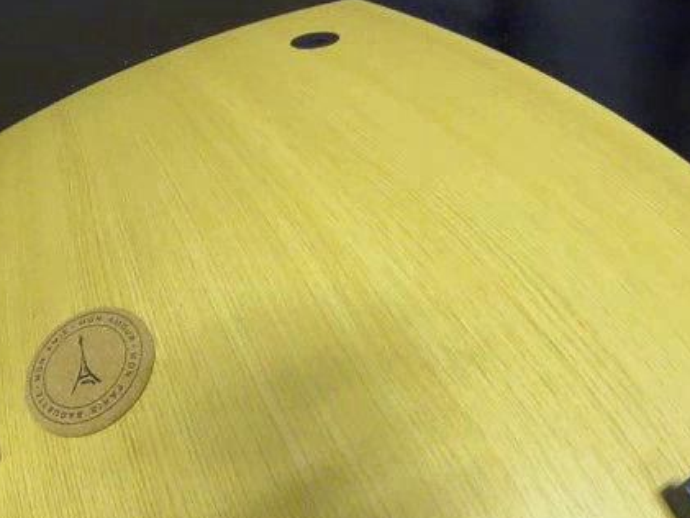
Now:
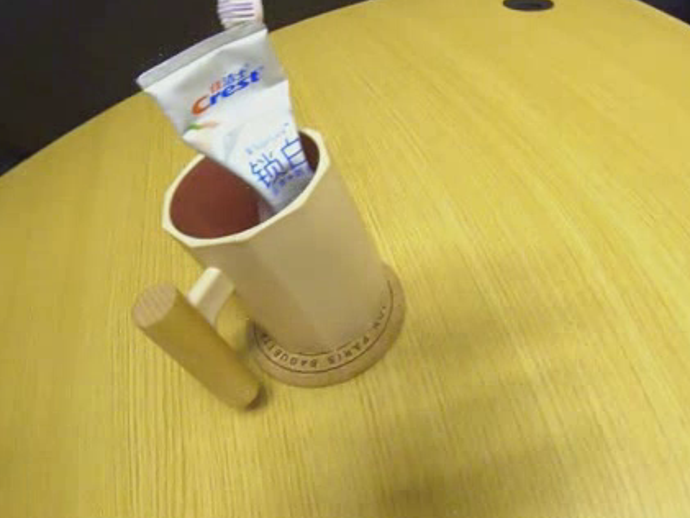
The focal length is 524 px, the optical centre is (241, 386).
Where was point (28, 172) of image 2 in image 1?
out of view
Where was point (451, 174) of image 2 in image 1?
[205, 223]
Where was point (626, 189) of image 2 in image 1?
[372, 214]
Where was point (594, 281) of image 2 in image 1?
[331, 305]
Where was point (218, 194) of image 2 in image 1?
moved
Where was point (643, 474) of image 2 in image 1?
[390, 476]
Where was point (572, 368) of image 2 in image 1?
[310, 387]
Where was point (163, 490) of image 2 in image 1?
out of view
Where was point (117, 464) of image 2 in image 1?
out of view
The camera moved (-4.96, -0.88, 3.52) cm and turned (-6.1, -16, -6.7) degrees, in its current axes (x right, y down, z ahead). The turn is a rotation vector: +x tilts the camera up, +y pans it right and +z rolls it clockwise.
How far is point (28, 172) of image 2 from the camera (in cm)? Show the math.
Match in image 1: out of view, so can't triangulate
Depth by eye ~ 61.7 cm
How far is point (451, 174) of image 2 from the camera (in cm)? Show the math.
Match in image 1: (205, 223)
Lens distortion: too large to triangulate
Depth by eye ~ 30.7 cm
